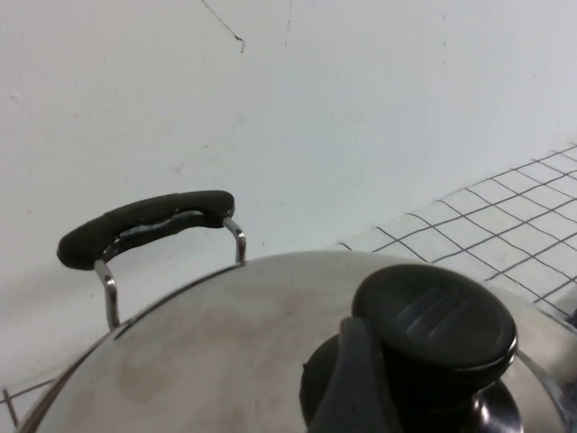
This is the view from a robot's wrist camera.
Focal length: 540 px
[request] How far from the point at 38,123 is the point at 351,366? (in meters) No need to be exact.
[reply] 0.25 m
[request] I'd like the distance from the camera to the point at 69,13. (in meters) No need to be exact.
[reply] 0.27 m
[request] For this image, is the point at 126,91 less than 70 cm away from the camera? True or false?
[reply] True
